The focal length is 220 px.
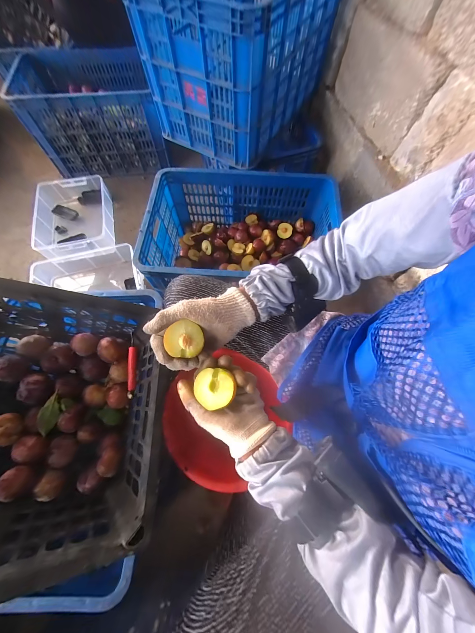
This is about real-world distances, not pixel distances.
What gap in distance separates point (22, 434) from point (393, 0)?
1217 mm

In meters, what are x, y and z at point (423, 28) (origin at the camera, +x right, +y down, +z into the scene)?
(0.402, -0.623, 0.471)

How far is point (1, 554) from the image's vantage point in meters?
0.268

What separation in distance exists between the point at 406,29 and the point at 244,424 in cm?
89.6

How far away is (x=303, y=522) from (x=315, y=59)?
108.5cm

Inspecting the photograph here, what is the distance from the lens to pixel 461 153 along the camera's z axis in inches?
17.94

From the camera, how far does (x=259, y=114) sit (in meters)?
0.586

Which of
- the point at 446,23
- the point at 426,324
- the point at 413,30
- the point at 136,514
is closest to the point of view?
the point at 426,324

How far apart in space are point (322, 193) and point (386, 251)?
559 millimetres

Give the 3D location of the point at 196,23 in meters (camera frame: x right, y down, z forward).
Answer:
(-0.085, -0.609, 0.454)

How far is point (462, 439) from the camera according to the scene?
0.133 metres

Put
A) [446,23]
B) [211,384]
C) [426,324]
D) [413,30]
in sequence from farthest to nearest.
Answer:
[413,30] → [446,23] → [211,384] → [426,324]

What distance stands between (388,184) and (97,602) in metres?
1.059

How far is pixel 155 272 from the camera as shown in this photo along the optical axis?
1.750 feet

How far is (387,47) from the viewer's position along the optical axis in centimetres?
53.2

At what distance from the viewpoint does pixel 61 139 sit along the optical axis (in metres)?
0.909

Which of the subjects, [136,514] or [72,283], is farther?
[72,283]

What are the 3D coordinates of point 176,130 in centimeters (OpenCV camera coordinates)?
(-19.5, -59.1, 69.4)

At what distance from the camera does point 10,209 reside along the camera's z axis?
103.1 cm

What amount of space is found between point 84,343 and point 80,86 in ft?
4.223

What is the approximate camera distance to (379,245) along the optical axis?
253mm

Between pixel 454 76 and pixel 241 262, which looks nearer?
pixel 454 76
